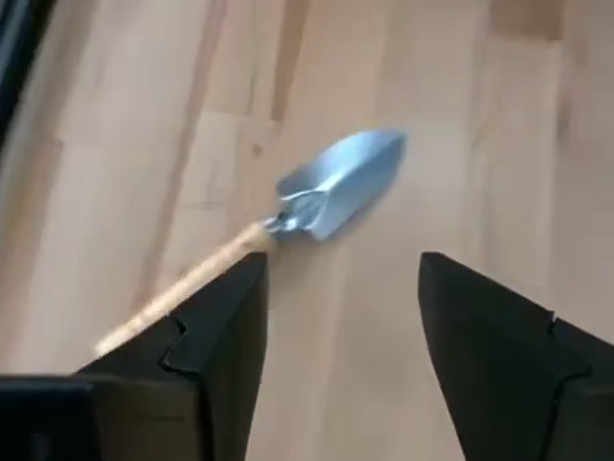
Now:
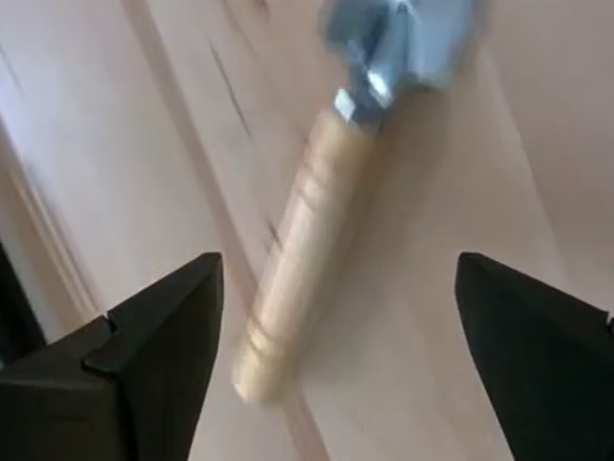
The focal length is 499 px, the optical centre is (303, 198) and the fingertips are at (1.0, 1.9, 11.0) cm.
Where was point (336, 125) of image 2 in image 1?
[259, 232]
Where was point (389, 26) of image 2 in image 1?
[312, 200]
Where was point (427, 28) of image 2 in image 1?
[328, 212]
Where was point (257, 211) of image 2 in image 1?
[182, 254]
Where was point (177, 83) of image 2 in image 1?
[186, 163]
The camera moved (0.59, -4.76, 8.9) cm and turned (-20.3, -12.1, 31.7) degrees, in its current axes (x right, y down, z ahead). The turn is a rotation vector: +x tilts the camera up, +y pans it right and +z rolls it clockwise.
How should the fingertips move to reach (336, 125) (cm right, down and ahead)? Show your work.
Same point in image 1: (259, 232)
Lens distortion: small
Corrected for the turn = (259, 232) rotated by (20.3, 12.1, -31.7) degrees = (336, 49)
Shift in y = 49 - 125 = -76 px
Pixels from centre = 49 - 198 = -149 px
Depth = (focal length * move down - pixels from centre * move ahead) / shift = (499 * (-4.76) - (-149) * 8.9) / (-76) = (-2375.24 - (-1326.1)) / (-76) = -1049.14 / (-76) = 13.8 cm
Right of the camera = (x - centre x) * depth / focal length = (336 - 303) * 13.8 / 499 = 0.9 cm
Down from the camera = (y - centre y) * depth / focal length = (125 - 198) * 13.8 / 499 = -2.0 cm
Offset = (right, down, depth) - fingertips = (0.9, -2.0, 13.8) - (1.0, 1.9, 11.0) = (-0.1, -3.9, 2.8) cm
Between the fingers? no
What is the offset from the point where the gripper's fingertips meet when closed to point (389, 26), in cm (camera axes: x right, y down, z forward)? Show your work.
Same point in image 1: (312, 200)
Lens distortion: small
Corrected for the turn = (312, 200) rotated by (20.3, 12.1, -31.7) degrees = (367, -14)
Shift in y = -14 - 26 = -40 px
Pixels from centre = -14 - 198 = -212 px
Depth = (focal length * move down - pixels from centre * move ahead) / shift = (499 * (-4.76) - (-212) * 8.9) / (-40) = (-2375.24 - (-1886.8)) / (-40) = -488.44 / (-40) = 12.2 cm
Right of the camera = (x - centre x) * depth / focal length = (389 - 303) * 12.2 / 499 = 2.1 cm
Down from the camera = (y - centre y) * depth / focal length = (26 - 198) * 12.2 / 499 = -4.2 cm
Offset = (right, down, depth) - fingertips = (2.1, -4.2, 12.2) - (1.0, 1.9, 11.0) = (1.1, -6.1, 1.2) cm
Between the fingers? no
